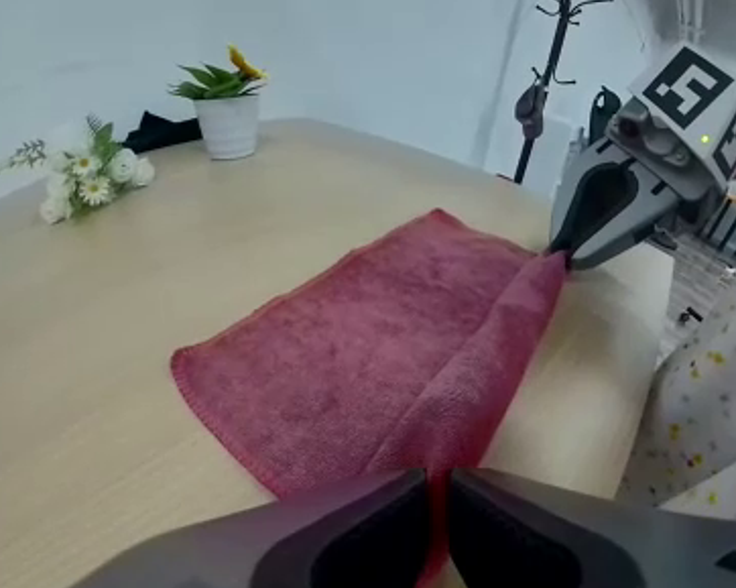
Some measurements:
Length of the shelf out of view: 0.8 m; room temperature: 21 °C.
**How much farther from the camera is point column 265, row 147 than point column 348, row 363? Give it in centimetres.**
Around 39.4 cm

**Point column 539, row 64 is how far from the camera? Give it in centimetres.**
Around 141.1 cm

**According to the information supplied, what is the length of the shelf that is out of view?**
The length of the shelf is given as 0.8 m.

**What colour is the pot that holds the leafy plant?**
White

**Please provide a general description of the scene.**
Two grippers are holding a reddish-pink cloth that is spread over a light wooden table. A potted plant, some white flowers and a dark object lie towards the far side of the table. A pale wall and a dark coat stand are visible in the background.

**Compare the depth of the small potted plant seen at column 222, row 106 and the towel seen at column 366, row 363. Which is farther?**
The small potted plant

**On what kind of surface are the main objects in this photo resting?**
They are resting on a light wooden tabletop.

